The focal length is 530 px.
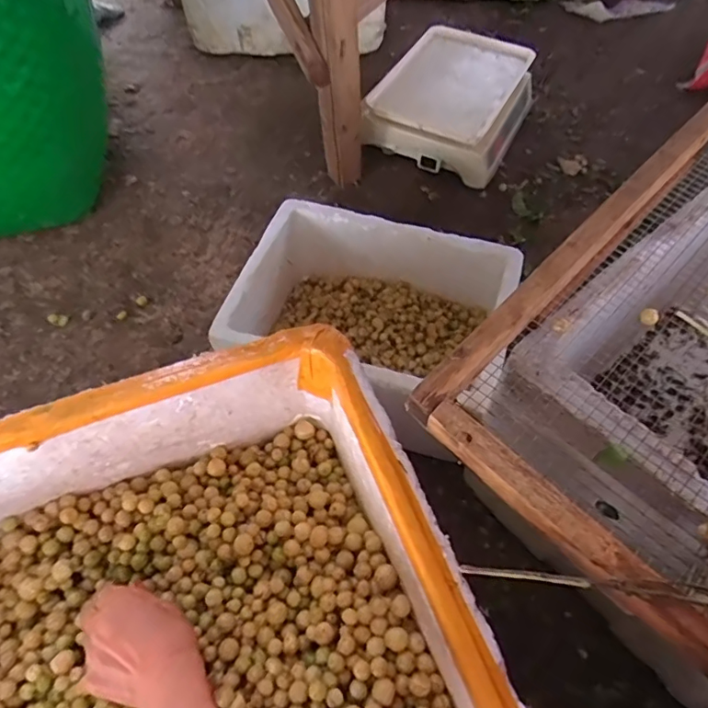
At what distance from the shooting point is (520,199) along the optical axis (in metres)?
0.99

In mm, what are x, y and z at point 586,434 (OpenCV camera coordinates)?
(186, 65, 424)

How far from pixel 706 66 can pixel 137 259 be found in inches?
50.88

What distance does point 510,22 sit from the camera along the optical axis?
1.36m

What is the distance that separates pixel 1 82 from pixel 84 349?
372mm

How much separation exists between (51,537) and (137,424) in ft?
0.48

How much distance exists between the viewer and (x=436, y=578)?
14.01 inches

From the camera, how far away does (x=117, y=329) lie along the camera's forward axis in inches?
32.44

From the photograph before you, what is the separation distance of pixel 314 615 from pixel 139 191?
842 mm

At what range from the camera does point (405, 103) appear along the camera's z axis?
3.615 feet

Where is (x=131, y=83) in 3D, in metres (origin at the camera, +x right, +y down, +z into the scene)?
(-0.479, -0.584, 1.140)

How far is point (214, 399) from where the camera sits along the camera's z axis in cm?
46.7

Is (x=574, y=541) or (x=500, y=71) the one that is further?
(x=500, y=71)

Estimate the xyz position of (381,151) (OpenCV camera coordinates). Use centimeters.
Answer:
(5.3, -39.2, 102.3)

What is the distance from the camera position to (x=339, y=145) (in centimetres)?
90.6

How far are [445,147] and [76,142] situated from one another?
623 millimetres

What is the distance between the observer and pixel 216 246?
3.017 feet

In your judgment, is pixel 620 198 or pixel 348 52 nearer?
pixel 620 198

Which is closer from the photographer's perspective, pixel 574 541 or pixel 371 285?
pixel 574 541

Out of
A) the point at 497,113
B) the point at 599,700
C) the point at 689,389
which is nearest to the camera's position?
the point at 599,700

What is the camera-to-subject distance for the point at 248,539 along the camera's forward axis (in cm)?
47.4

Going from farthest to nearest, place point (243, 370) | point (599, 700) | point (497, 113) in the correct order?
point (497, 113) > point (599, 700) > point (243, 370)

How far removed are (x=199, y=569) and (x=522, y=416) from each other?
0.33 meters
